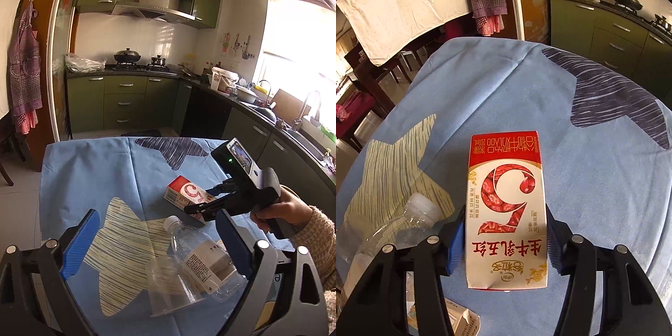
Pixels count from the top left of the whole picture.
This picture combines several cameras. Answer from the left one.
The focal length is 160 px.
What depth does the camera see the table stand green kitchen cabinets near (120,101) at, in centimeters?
Around 158.7 centimeters
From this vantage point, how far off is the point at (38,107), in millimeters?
Around 757 millimeters
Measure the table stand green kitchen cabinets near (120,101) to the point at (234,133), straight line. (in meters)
Around 1.222 meters
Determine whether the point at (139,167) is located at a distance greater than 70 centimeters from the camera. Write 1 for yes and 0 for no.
0
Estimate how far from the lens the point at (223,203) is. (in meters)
Around 0.233 meters
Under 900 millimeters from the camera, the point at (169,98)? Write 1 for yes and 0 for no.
0
